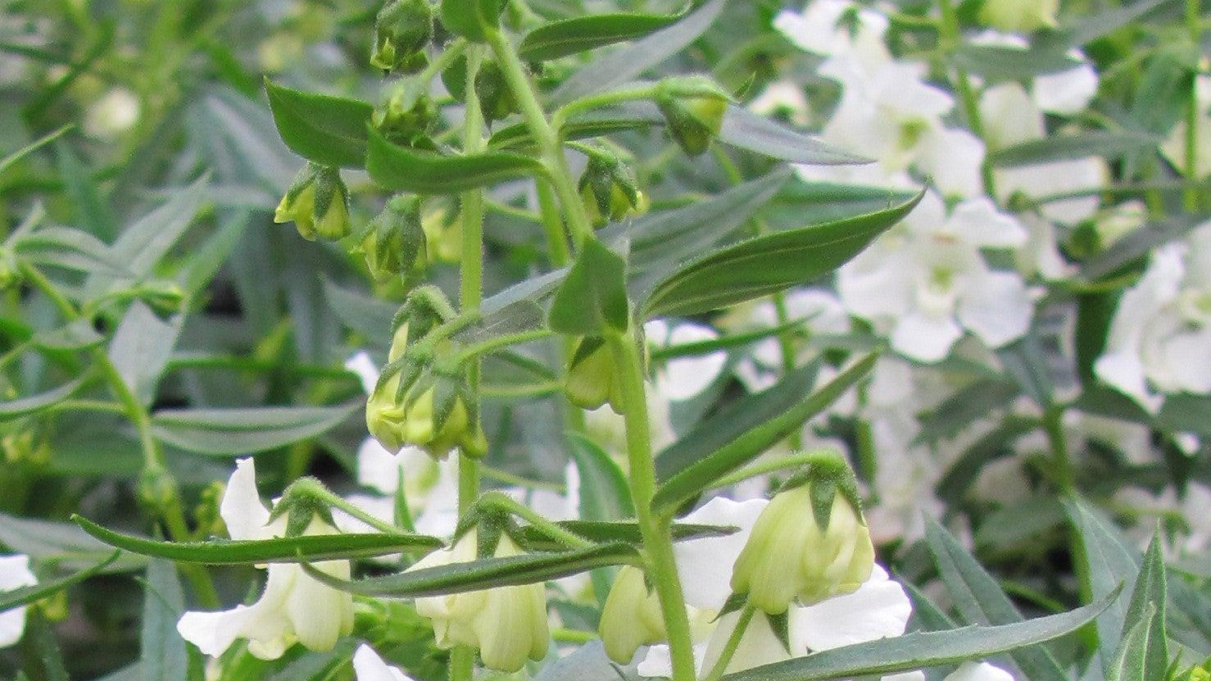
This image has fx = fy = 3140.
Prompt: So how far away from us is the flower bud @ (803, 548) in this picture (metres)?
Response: 0.271m.

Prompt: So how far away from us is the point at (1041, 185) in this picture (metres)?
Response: 0.472m.

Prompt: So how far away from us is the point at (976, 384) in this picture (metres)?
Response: 0.469m.

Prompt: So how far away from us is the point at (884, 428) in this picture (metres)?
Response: 0.475m.

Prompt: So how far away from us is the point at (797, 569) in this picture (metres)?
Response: 0.273m.

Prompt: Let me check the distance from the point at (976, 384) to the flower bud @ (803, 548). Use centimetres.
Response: 20.6cm.

